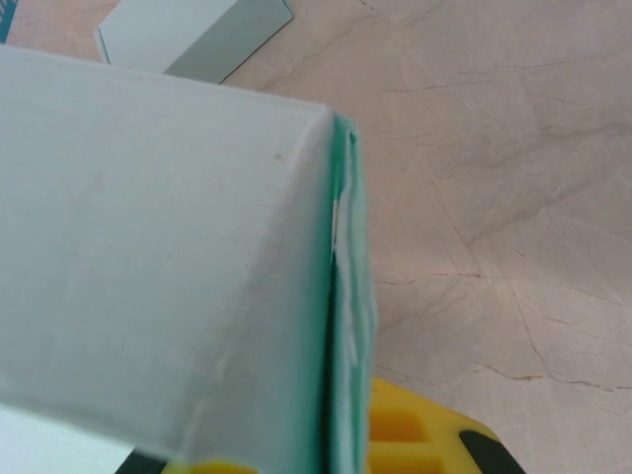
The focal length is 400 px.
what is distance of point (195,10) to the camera It's 29.0 cm away.
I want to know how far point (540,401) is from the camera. Its depth is about 19.0 cm.
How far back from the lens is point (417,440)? Depth: 6.5 cm.
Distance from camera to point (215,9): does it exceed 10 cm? yes
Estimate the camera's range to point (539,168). 20.7 cm or so.
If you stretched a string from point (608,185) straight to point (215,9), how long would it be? Estimated: 26.7 cm.
